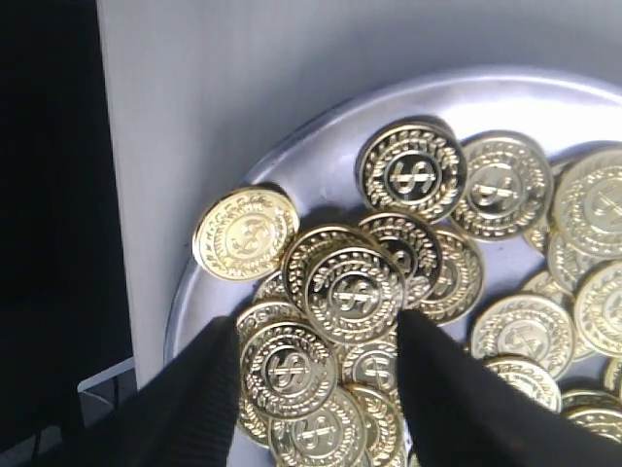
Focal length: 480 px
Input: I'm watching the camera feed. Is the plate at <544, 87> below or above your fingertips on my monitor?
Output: above
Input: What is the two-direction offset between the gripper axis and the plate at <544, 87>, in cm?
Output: 6.8 to the right, 5.8 up
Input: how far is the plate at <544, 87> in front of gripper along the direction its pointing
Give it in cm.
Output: 4.0
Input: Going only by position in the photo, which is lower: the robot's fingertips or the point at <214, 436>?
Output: the point at <214, 436>
